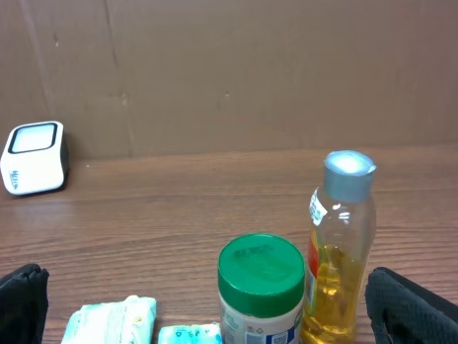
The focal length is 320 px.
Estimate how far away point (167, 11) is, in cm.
52.9
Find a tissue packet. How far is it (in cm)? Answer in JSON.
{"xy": [118, 322], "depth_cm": 25.8}
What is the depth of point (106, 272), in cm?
35.6
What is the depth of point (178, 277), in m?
0.343
